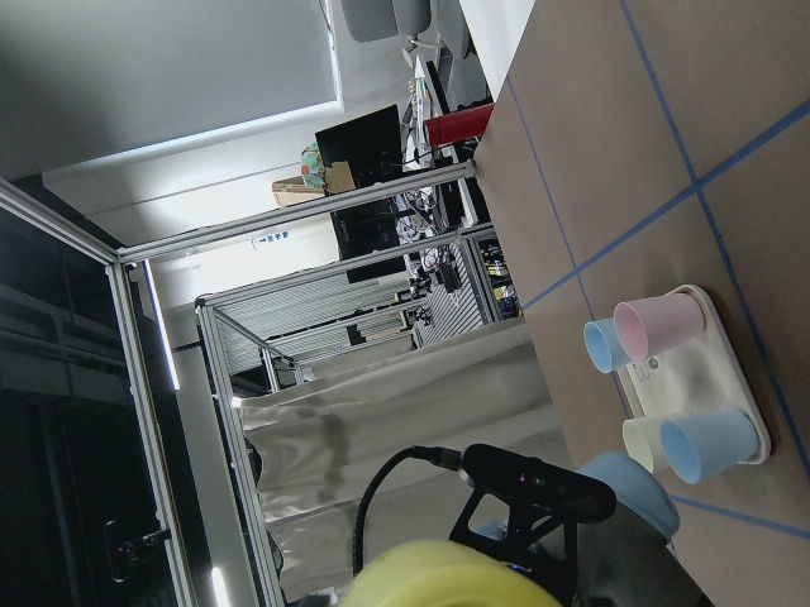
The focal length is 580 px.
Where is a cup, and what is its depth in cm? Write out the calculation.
Position in the image: (704, 443)
Endpoints: (667, 458), (750, 422)
Apparent size = √((750 − 667)² + (458 − 422)²) = 90 px
Real size ≈ 10.4 cm
Depth = focal length × real size / apparent size = 580 × 10.4 / 90 = 67.0 cm
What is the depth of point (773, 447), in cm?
64.7
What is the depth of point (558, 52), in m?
0.884
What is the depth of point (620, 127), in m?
0.772
